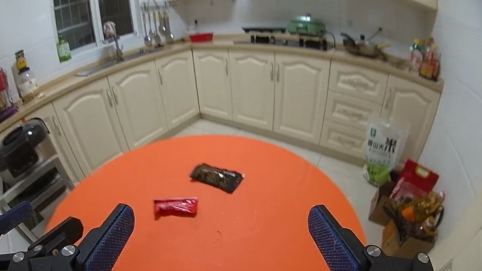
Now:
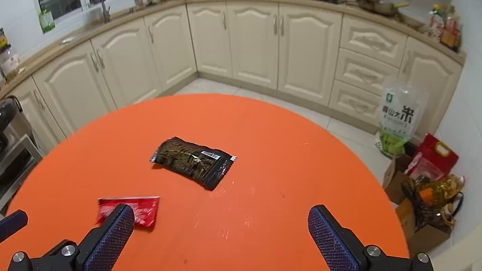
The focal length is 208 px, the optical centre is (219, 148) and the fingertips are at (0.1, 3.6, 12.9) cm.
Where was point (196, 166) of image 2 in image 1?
[221, 179]
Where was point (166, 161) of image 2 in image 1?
[200, 176]
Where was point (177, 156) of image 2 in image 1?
[208, 174]
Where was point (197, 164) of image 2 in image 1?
[222, 178]
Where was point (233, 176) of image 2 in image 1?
[243, 186]
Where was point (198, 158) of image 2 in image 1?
[222, 175]
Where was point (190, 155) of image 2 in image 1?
[216, 173]
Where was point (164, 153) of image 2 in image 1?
[199, 171]
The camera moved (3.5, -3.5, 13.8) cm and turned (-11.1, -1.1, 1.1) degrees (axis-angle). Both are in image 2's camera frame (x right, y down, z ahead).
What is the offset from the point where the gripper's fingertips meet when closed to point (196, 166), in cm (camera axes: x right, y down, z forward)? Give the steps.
Match in image 1: (221, 179)
Lens distortion: small
With the camera's turn undone = (221, 179) rotated by (11.1, 1.1, -1.1) degrees = (225, 138)
Disparity in x = 225 - 196 = 29 px
Pixels from centre = 225 - 219 = 6 px
Depth = (focal length × move right - pixels from centre × move ahead) / disparity = (208 × 3.5 - 6 × 13.8) / 29 = (728 - 82.8) / 29 = 645.2 / 29 = 22.2 cm
Right of the camera = (x - centre x) × depth / focal length = (196 - 219) × 22.2 / 208 = -2.5 cm
Down from the camera = (y - centre y) × depth / focal length = (166 - 148) × 22.2 / 208 = 1.9 cm
From the fingertips = (right, down, depth) - fingertips = (-2.5, 1.9, 22.2) - (0.1, 3.6, 12.9) = (-2.6, -1.7, 9.3) cm
Would the fingertips close on that exact spot? no
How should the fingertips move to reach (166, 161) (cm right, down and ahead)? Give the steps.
Match in image 1: (200, 176)
Lens distortion: small
With the camera's turn undone = (200, 176) rotated by (11.1, 1.1, -1.1) degrees = (204, 136)
Disparity in x = 204 - 166 = 38 px
Pixels from centre = 204 - 219 = -15 px
Depth = (focal length × move right - pixels from centre × move ahead) / disparity = (208 × 3.5 - (-15) × 13.8) / 38 = (728 - (-207)) / 38 = 935 / 38 = 24.6 cm
Right of the camera = (x - centre x) × depth / focal length = (166 - 219) × 24.6 / 208 = -6.3 cm
Down from the camera = (y - centre y) × depth / focal length = (161 - 148) × 24.6 / 208 = 1.5 cm
From the fingertips = (right, down, depth) - fingertips = (-6.3, 1.5, 24.6) - (0.1, 3.6, 12.9) = (-6.4, -2.1, 11.7) cm
Would the fingertips close on that exact spot? no
